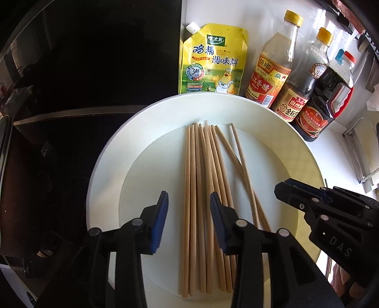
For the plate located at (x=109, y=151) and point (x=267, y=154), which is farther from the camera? point (x=267, y=154)
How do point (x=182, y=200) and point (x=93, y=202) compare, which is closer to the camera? point (x=93, y=202)
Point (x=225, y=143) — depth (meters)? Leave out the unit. 0.214
